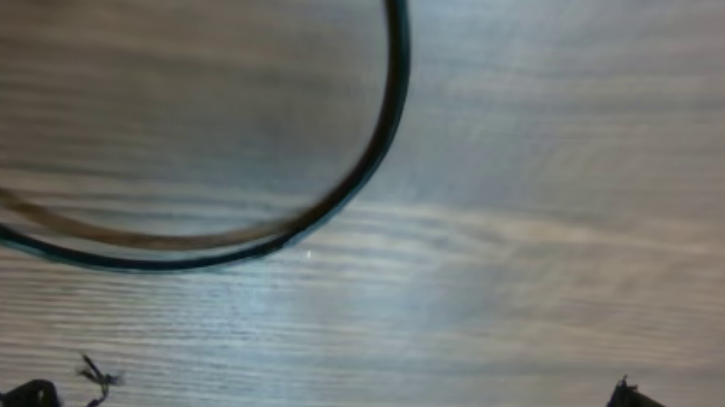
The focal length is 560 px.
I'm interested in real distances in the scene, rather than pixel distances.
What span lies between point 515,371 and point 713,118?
0.123 m

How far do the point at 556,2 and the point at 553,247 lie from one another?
0.287 feet

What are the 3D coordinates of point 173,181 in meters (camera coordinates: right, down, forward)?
(-0.059, -0.007, 0.173)

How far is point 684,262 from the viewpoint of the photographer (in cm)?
22.1

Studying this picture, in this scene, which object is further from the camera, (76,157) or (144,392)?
(144,392)

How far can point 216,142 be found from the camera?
0.551 feet

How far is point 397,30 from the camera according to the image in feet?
0.522

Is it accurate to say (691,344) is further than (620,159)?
Yes

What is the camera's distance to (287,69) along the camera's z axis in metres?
0.160

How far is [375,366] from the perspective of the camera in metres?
0.226

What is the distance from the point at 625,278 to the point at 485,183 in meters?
0.077

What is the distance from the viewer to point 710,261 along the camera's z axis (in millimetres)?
223

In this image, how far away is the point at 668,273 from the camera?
0.223 meters

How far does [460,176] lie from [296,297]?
7.2cm

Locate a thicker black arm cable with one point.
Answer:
[138, 264]

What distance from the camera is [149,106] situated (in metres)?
0.160

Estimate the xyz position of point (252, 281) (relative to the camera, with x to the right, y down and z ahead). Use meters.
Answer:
(-0.039, 0.028, 0.196)

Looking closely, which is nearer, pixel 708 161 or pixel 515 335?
pixel 708 161
